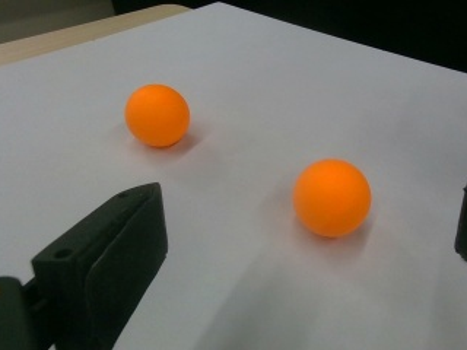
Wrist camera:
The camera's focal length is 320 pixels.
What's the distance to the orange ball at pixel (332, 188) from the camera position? Approximately 15 cm.
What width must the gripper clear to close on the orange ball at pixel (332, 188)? The orange ball at pixel (332, 188): about 4 cm.
